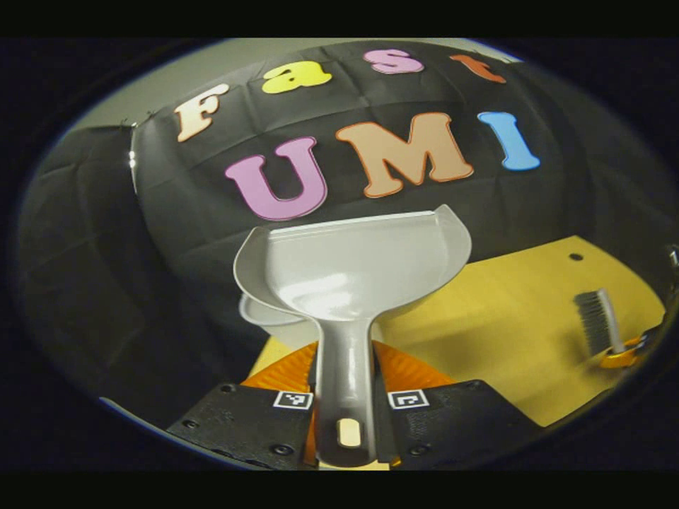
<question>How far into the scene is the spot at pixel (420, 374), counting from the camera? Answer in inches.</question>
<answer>Depth: 4 inches.</answer>
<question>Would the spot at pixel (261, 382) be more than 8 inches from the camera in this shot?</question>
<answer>no</answer>
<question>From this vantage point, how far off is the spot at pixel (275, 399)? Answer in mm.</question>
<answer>65 millimetres from the camera.</answer>
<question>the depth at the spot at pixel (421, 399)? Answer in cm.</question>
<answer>The spot at pixel (421, 399) sits about 6 centimetres away.</answer>
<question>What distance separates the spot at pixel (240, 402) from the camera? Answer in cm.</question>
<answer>It's 6 centimetres away.</answer>
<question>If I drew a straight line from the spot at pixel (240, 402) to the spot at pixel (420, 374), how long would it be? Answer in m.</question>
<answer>I get 0.08 metres.</answer>
